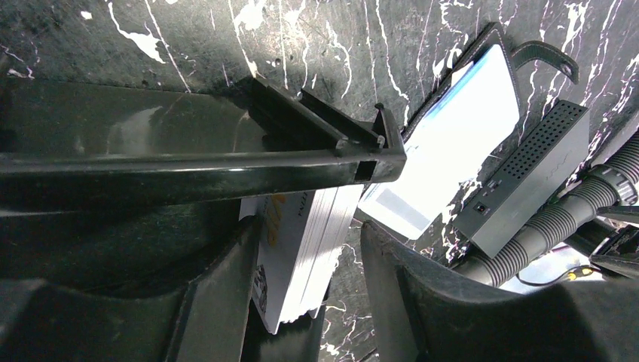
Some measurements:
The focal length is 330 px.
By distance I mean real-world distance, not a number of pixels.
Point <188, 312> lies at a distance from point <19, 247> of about 12 cm.
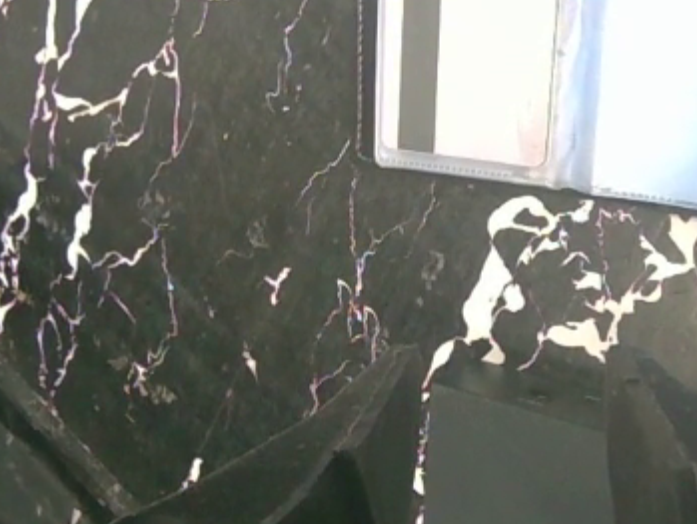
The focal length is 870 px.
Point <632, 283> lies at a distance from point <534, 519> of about 7 cm.
